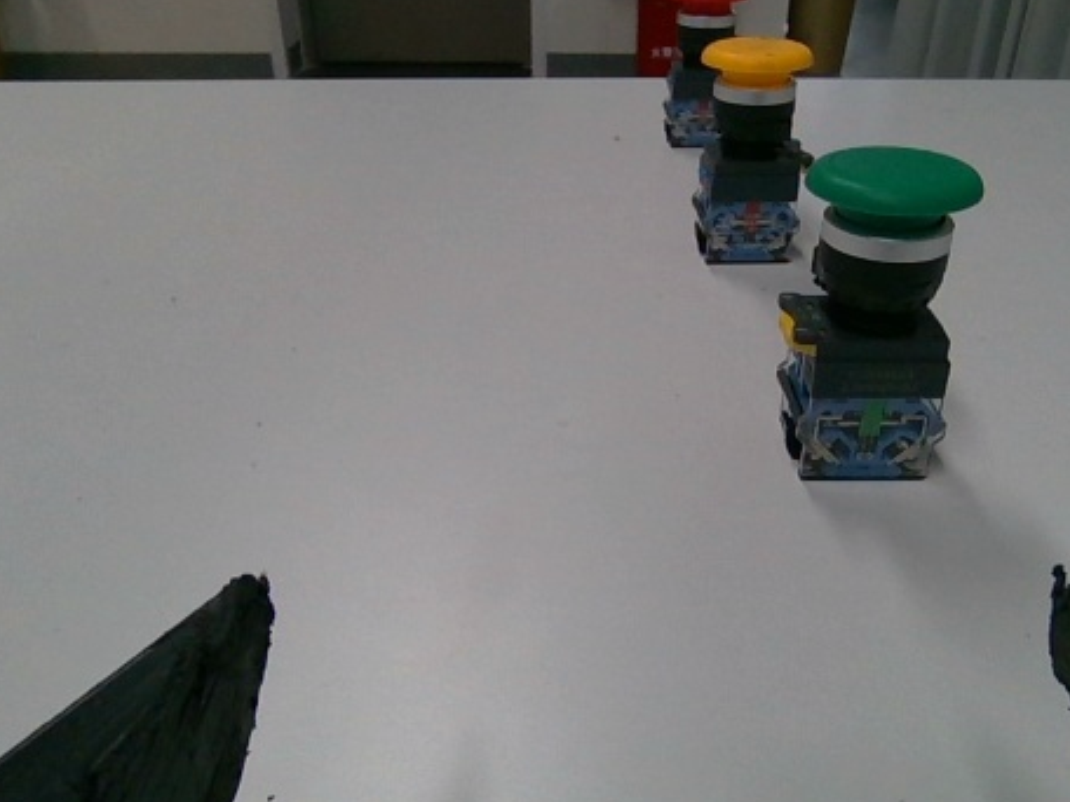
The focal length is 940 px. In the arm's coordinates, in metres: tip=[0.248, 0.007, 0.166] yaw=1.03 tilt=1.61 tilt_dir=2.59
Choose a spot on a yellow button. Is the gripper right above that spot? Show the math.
Yellow button: at (754, 151)
Spot straight below the gripper: below the image
Offset right in the image ≈ 0.058 m
Offset up in the image ≈ 0.259 m
Image right, in the arm's axes = (cos(yaw), sin(yaw)) = (cos(1.03), sin(1.03)) = (0.515, 0.857)
Image up, in the arm's axes = (-sin(yaw), cos(yaw)) = (-0.857, 0.515)
Move = offset right × image right + offset up × image up = 0.058 × (0.515, 0.857) + 0.259 × (-0.857, 0.515) = (-0.192, 0.183) m
New position = tip + move = (0.248, 0.007) + (-0.192, 0.183) = (0.056, 0.190) m
Length of the move = √((-0.192)² + 0.183²) = 0.265 m
Lined up (within 0.02 m)? 0.265 ≥ 0.02, so no
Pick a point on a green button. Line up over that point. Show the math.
Green button: at (874, 315)
Spot straight below the gripper: below the image
Offset right in the image ≈ 0.063 m
Offset up in the image ≈ 0.123 m
Image right, in the arm's axes = (cos(yaw), sin(yaw)) = (cos(1.03), sin(1.03)) = (0.515, 0.857)
Image up, in the arm's axes = (-sin(yaw), cos(yaw)) = (-0.857, 0.515)
Move = offset right × image right + offset up × image up = 0.063 × (0.515, 0.857) + 0.123 × (-0.857, 0.515) = (-0.073, 0.117) m
New position = tip + move = (0.248, 0.007) + (-0.073, 0.117) = (0.175, 0.124) m
Length of the move = √((-0.073)² + 0.117²) = 0.138 m
Already lined up (within 0.02 m)? 0.138 ≥ 0.02, so no
